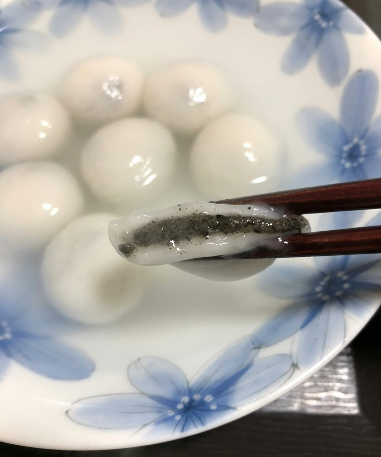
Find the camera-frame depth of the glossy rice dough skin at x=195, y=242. 111 mm
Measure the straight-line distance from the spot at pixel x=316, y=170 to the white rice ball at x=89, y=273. 74 mm
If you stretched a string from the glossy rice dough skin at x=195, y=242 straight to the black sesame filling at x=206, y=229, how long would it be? 4 mm
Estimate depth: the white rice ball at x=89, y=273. 139 mm
